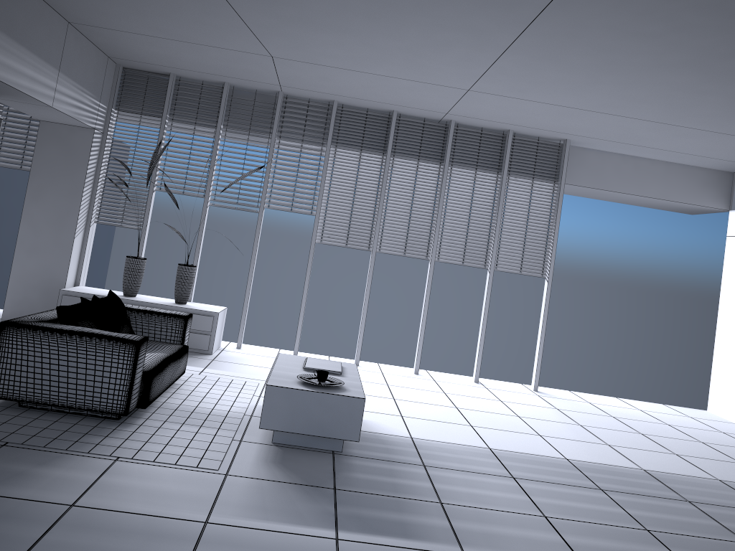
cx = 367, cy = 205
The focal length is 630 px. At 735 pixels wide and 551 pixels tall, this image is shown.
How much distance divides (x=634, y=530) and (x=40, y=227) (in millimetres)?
6340

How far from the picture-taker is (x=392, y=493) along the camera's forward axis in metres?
3.58

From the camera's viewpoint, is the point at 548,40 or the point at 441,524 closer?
the point at 441,524

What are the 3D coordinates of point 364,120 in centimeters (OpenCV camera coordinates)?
(-4, -106, 789)

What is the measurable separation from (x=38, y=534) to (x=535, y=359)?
6.06 metres

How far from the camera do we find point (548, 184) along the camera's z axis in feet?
25.6

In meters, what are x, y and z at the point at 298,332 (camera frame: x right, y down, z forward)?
(-0.80, 1.48, 7.35)

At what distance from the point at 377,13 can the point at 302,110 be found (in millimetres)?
3163

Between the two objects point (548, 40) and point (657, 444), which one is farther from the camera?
point (657, 444)

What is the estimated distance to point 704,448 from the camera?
5.90 metres

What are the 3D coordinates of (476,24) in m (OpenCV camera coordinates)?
(0.78, -1.30, 4.53)

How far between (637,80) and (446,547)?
3.91 m

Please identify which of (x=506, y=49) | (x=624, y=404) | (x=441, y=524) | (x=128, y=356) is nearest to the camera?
(x=441, y=524)

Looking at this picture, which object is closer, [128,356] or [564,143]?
[128,356]

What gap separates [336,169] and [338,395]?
3918 millimetres

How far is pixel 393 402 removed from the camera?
583cm

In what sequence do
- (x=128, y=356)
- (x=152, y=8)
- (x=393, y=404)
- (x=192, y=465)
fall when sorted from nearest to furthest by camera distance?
(x=192, y=465) → (x=128, y=356) → (x=152, y=8) → (x=393, y=404)

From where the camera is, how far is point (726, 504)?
4.33 metres

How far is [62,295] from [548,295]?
5453mm

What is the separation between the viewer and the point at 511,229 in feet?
25.4

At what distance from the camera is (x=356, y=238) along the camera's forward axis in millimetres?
7582

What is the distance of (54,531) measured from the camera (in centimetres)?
260

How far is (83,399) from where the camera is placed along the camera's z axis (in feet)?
13.1
